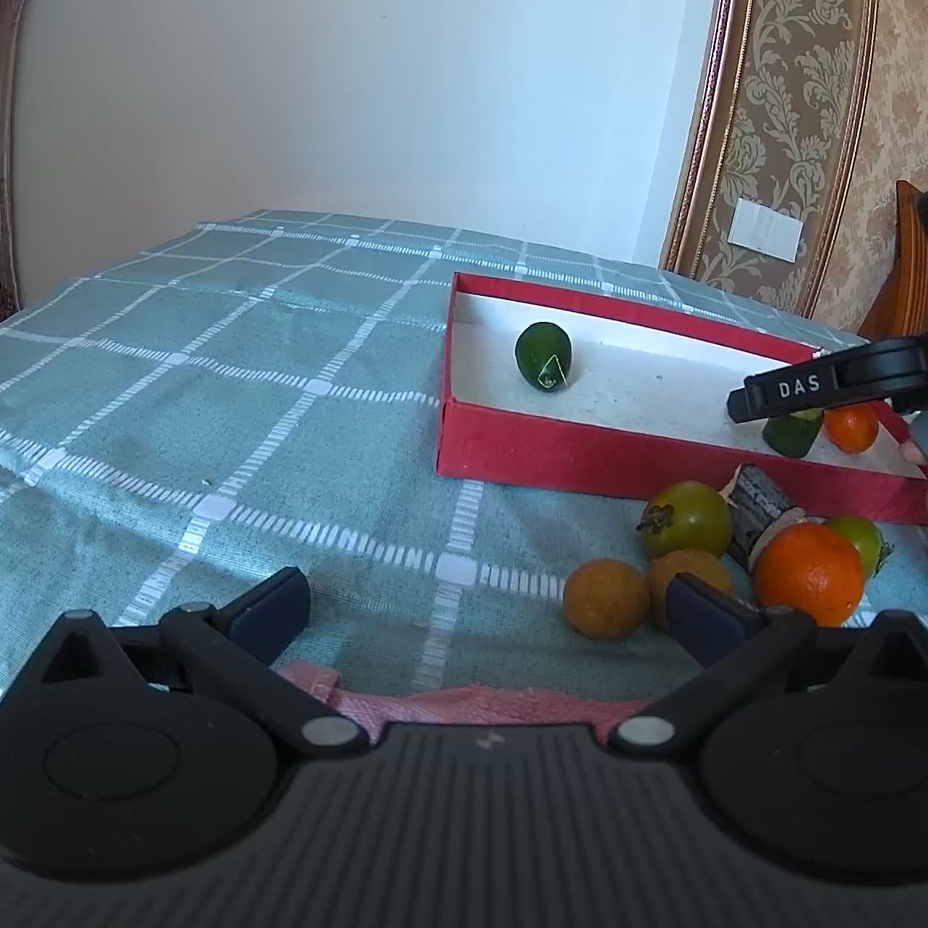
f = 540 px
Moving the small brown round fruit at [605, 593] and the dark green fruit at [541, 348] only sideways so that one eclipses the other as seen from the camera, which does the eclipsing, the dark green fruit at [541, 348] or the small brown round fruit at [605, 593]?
The small brown round fruit.
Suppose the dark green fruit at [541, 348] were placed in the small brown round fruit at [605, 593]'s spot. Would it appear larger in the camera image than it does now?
Yes.
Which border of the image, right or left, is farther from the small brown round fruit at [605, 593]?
Left.
